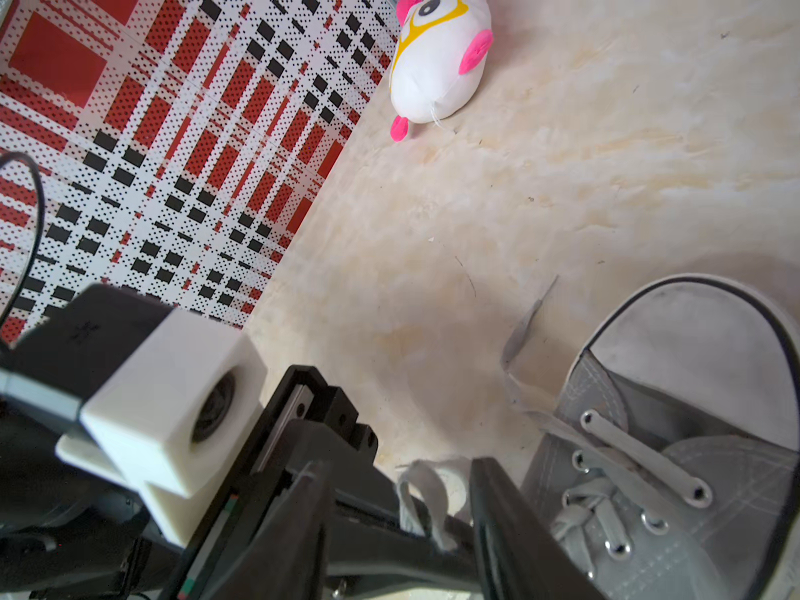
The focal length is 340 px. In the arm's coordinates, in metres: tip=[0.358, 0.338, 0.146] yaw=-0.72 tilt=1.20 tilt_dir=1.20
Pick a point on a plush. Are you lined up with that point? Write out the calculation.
Plush: at (438, 62)
Spot straight below the gripper: (564, 515)
Gap right in the picture: about 0.002 m
Gap up in the picture: about 0.342 m
Picture right, in the arm's axes = (cos(yaw), sin(yaw)) = (cos(-0.72), sin(-0.72)) = (0.752, -0.659)
Picture up, in the arm's axes = (-sin(yaw), cos(yaw)) = (0.659, 0.752)
Move = gap right * picture right + gap up * picture up = 0.002 * (0.752, -0.659) + 0.342 * (0.659, 0.752) = (0.227, 0.256) m
Target = tip + move = (0.358, 0.338) + (0.227, 0.256) = (0.585, 0.594) m
Distance to move = sqrt(0.227^2 + 0.256^2) = 0.342 m
Lined up (within 0.02 m)? 0.342 >= 0.02, so no
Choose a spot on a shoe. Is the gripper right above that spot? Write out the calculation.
Shoe: at (693, 441)
Spot straight below the gripper: (564, 515)
Gap right in the picture: about 0.066 m
Gap up in the picture: about 0.017 m
Picture right, in the arm's axes = (cos(yaw), sin(yaw)) = (cos(-0.72), sin(-0.72)) = (0.752, -0.659)
Picture up, in the arm's axes = (-sin(yaw), cos(yaw)) = (0.659, 0.752)
Move = gap right * picture right + gap up * picture up = 0.066 * (0.752, -0.659) + 0.017 * (0.659, 0.752) = (0.061, -0.031) m
Target = tip + move = (0.358, 0.338) + (0.061, -0.031) = (0.419, 0.307) m
Distance to move = sqrt(0.061^2 + (-0.031)^2) = 0.068 m
Lined up (within 0.02 m)? 0.068 >= 0.02, so no
